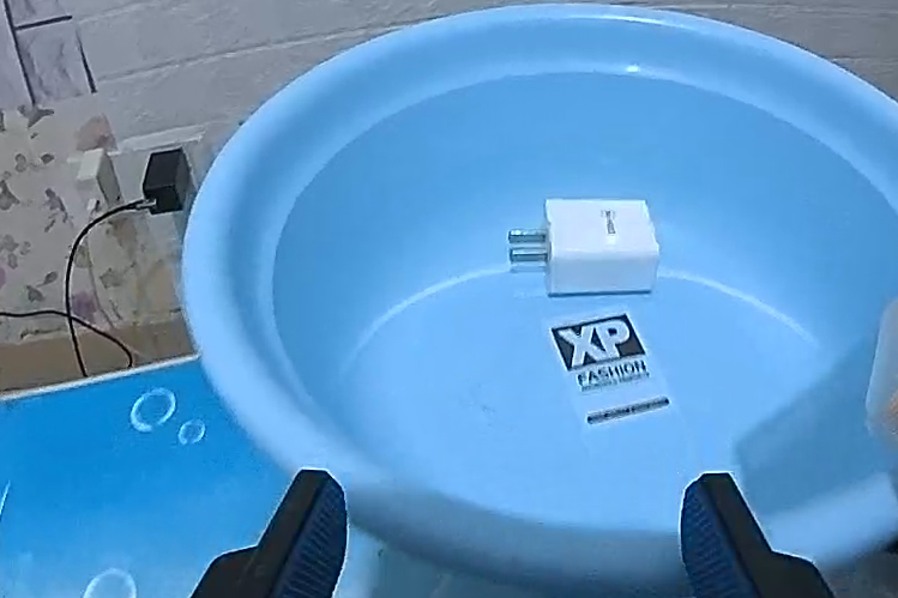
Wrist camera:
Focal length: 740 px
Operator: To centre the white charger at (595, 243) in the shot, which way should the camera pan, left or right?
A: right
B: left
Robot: A
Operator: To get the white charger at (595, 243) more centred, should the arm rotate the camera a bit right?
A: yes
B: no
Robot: A
